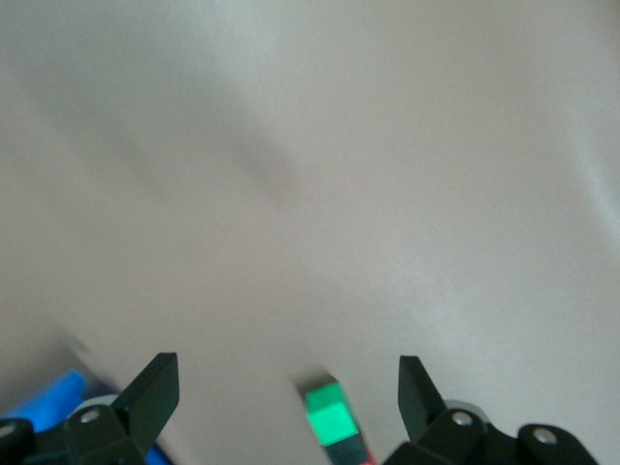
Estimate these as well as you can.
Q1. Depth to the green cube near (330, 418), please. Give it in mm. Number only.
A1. 337

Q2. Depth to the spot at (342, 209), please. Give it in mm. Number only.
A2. 329

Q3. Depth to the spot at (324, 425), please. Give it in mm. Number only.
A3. 338

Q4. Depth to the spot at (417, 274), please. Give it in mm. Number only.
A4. 342

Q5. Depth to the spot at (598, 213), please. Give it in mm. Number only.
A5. 335

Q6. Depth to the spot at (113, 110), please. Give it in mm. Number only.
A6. 315

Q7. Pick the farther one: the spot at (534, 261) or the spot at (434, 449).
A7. spot at (534, 261)

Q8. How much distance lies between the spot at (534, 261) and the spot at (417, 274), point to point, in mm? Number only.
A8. 111

